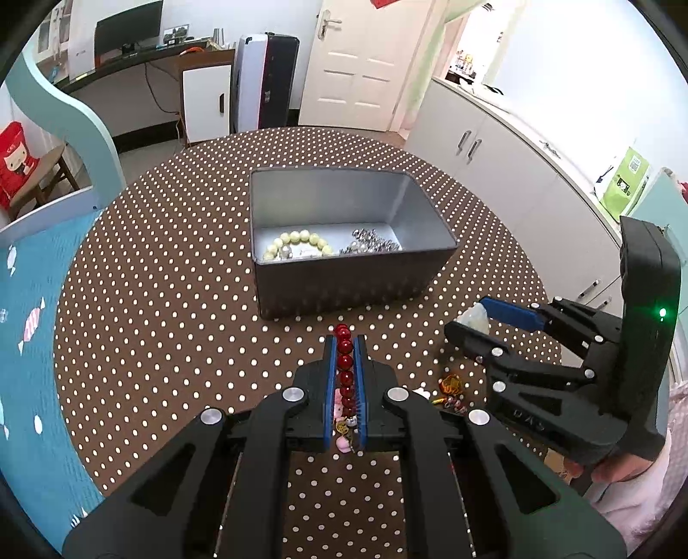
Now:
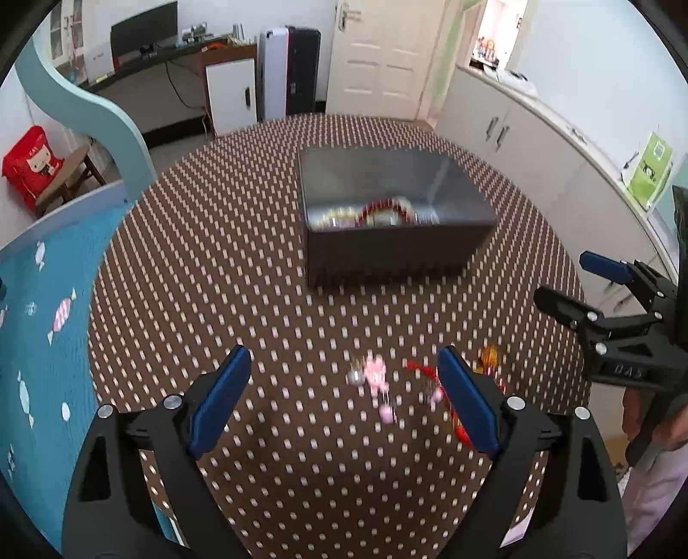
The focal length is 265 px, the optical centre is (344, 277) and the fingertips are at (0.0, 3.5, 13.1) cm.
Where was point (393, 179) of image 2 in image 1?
[352, 200]
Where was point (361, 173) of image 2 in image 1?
[318, 195]
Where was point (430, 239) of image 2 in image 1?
[386, 266]
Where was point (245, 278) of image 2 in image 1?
[202, 302]
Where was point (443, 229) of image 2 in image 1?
[400, 256]
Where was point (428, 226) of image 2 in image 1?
[384, 254]
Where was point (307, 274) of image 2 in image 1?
[259, 306]
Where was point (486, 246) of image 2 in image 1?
[450, 267]
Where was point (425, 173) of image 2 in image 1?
[385, 193]
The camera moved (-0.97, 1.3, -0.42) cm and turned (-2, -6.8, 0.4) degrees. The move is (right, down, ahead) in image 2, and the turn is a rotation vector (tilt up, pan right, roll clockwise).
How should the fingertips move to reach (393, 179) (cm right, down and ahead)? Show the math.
Match in image 1: (352, 200)
Lens distortion: small
Corrected for the turn = (352, 200) rotated by (2, 6.8, -0.4) degrees = (383, 189)
Disparity in x = 383 − 393 = -10 px
Pixels from centre = 383 − 344 = 39 px
Depth = (focal length × move right − pixels from centre × move ahead) / disparity = (265 × (-0.97) − 39 × (-0.42)) / (-10) = (-257.05 − (-16.38)) / (-10) = -240.67 / (-10) = 24.1 cm
Right of the camera ≈ 4.8 cm
Down from the camera ≈ -9.5 cm
From the fingertips = (right, down, depth) − fingertips = (4.8, -9.5, 24.1) − (0.0, 3.5, 13.1) = (4.8, -13.0, 11.0) cm
Between the fingers? no
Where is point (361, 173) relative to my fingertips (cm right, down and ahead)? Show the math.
Match in image 1: (318, 195)
Lens distortion: too large to triangulate
Depth ≈ 22.8 cm
Right of the camera ≈ 1.6 cm
Down from the camera ≈ -9.4 cm
From the fingertips = (right, down, depth) − fingertips = (1.6, -9.4, 22.8) − (0.0, 3.5, 13.1) = (1.6, -12.9, 9.7) cm
Between the fingers? no
